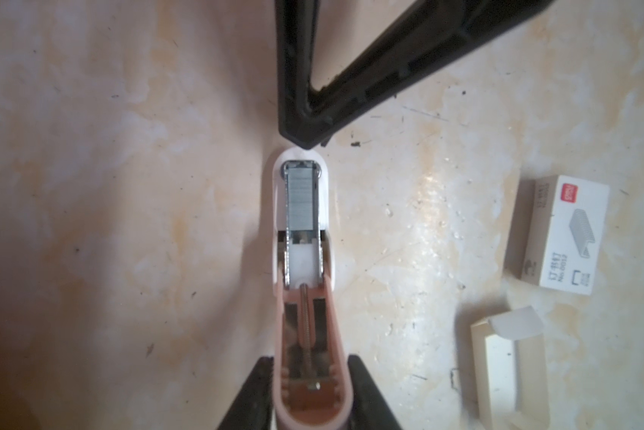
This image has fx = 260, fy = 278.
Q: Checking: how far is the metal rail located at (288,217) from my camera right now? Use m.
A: It's about 0.117 m away.
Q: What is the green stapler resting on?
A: The stapler is pink and white, not green, and it rests on a cream, marble-patterned surface.
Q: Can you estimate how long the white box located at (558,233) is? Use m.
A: I make the white box located at (558,233) about 0.054 m.
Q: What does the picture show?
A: A stapler lies on a marbled surface near two small white boxes, with black gripper parts at the top and bottom of the view.
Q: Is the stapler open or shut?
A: It is open, with its inside showing.
